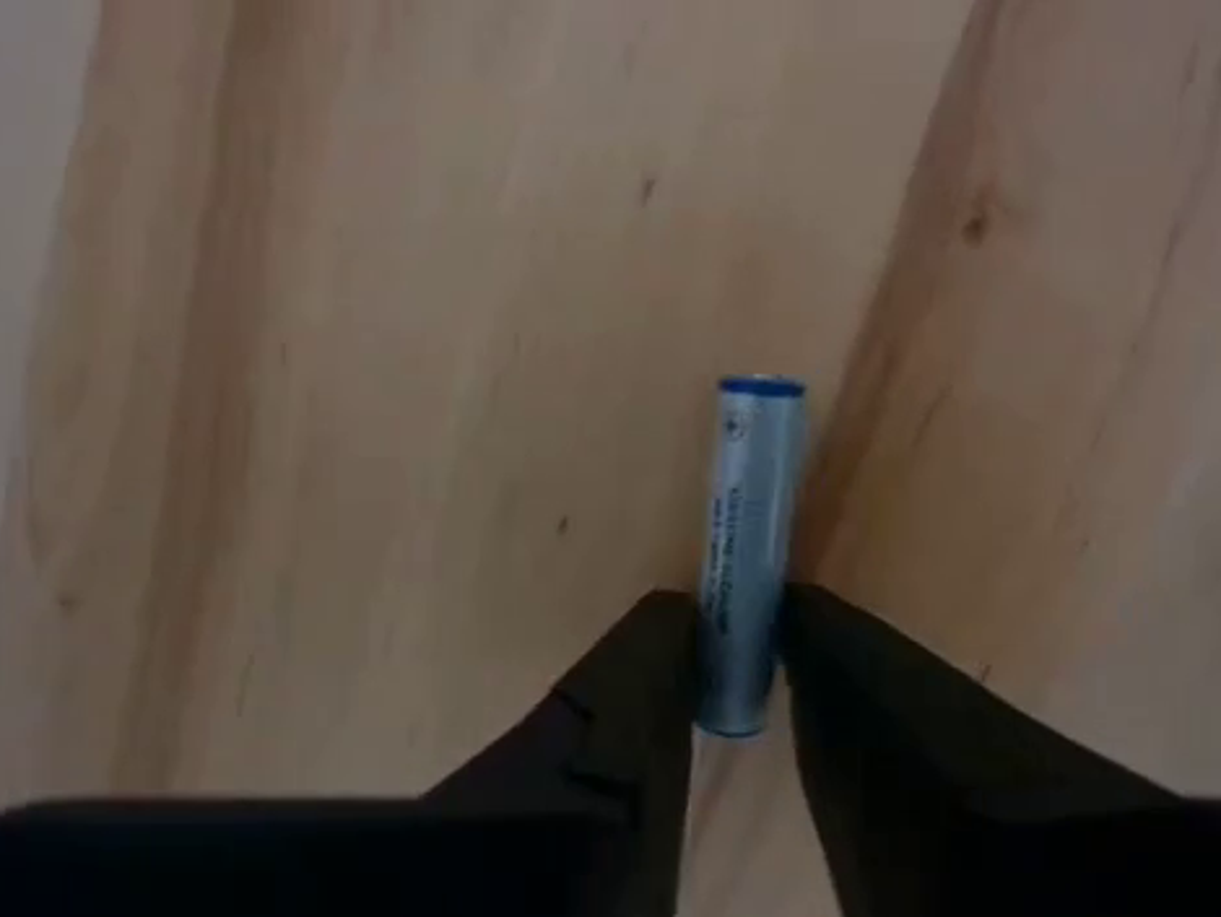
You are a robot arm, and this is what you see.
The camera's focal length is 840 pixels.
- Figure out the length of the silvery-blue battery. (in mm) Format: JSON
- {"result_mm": 42}
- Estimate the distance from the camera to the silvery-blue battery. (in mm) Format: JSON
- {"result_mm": 92}
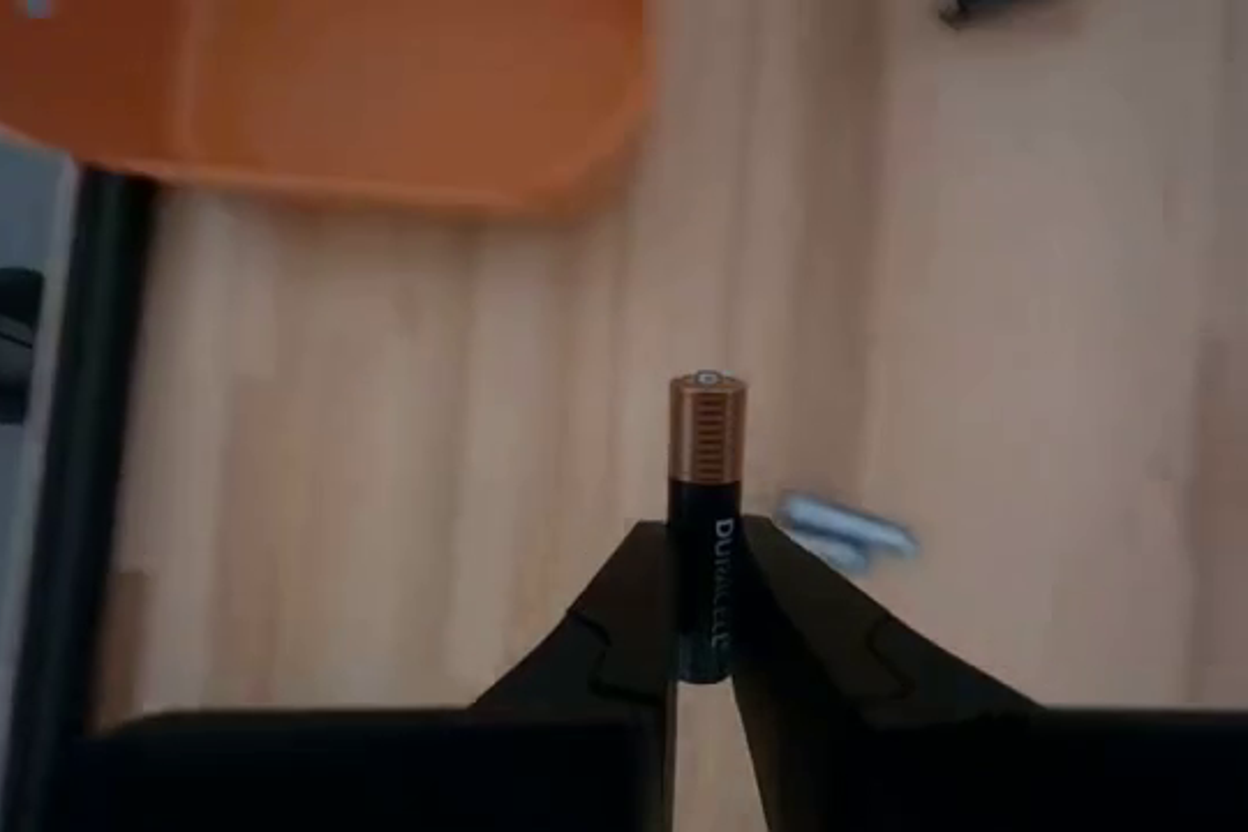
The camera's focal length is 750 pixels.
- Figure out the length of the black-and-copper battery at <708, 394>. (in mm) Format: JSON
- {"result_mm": 40}
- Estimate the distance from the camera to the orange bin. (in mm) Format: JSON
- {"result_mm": 273}
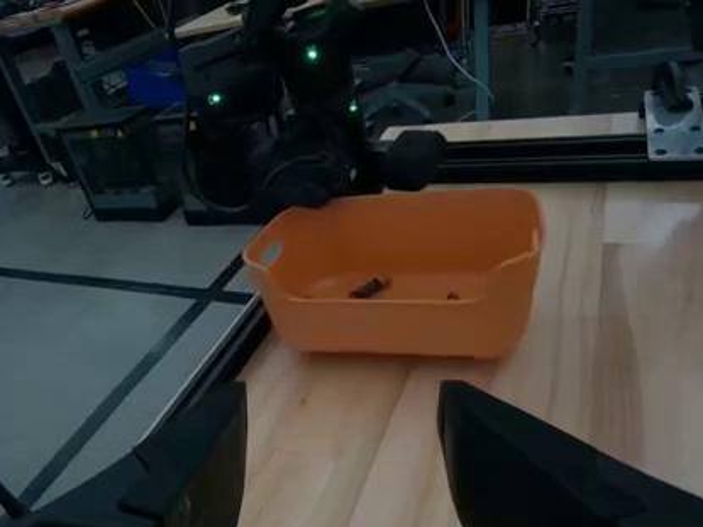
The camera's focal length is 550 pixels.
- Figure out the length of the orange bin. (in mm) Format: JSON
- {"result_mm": 189}
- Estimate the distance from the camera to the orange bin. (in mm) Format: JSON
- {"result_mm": 432}
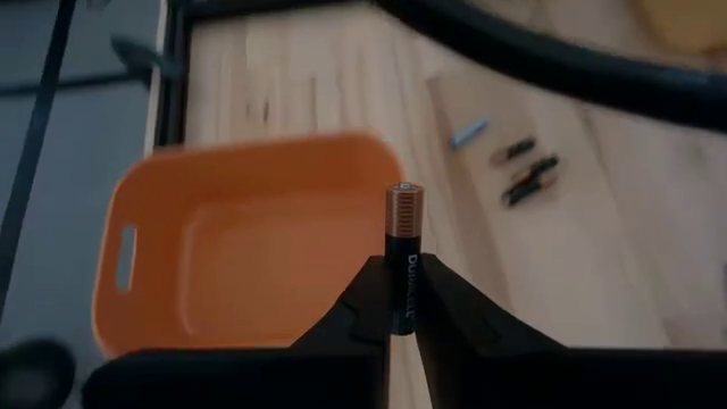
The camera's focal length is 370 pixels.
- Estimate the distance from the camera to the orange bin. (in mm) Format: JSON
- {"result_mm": 324}
